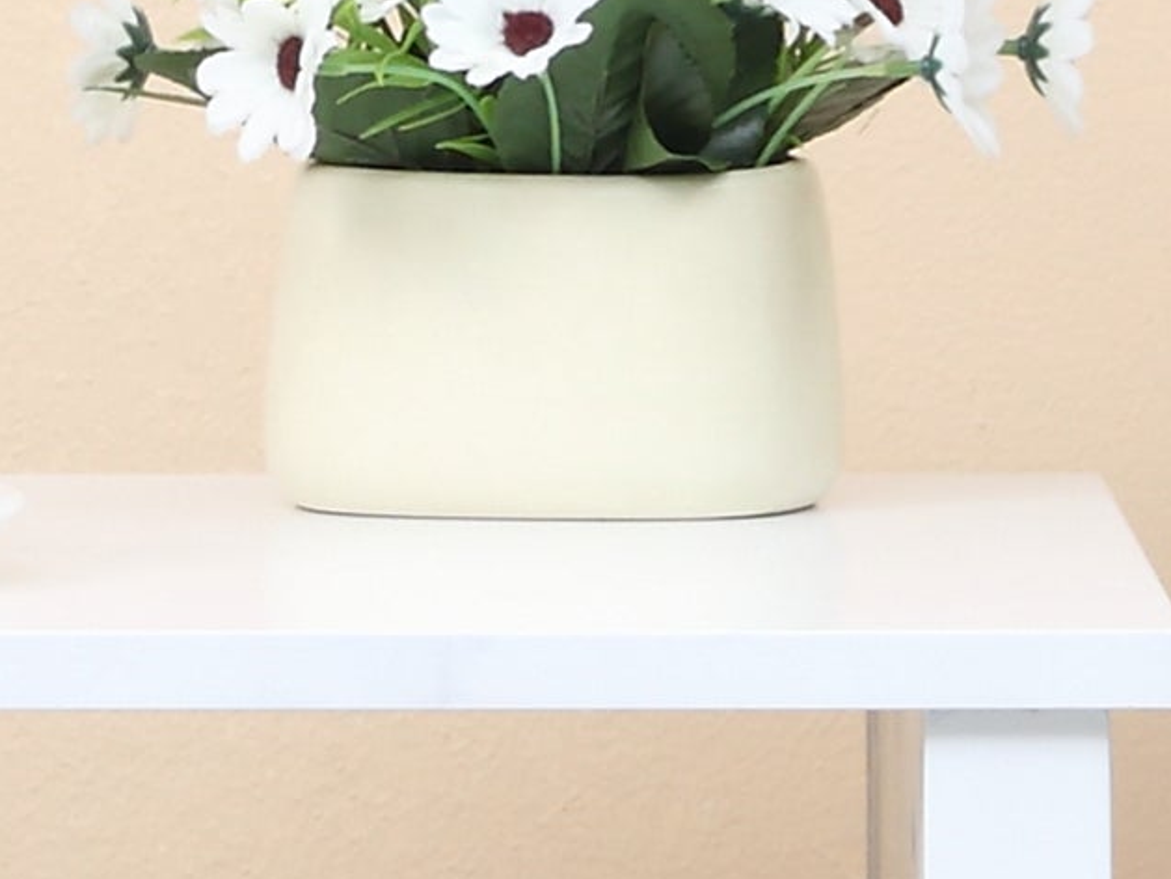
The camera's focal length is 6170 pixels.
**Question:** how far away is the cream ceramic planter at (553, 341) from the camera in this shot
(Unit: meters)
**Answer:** approximately 1.368 meters

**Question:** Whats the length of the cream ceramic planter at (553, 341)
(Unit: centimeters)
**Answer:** approximately 12.5 centimeters

